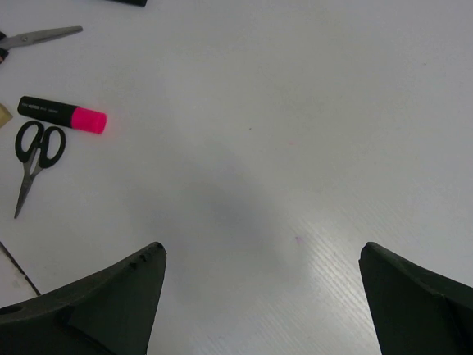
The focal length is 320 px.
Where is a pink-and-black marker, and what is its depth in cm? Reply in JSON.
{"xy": [66, 115], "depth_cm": 36.8}
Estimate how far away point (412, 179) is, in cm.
36.2
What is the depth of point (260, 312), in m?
0.352
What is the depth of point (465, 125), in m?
0.367
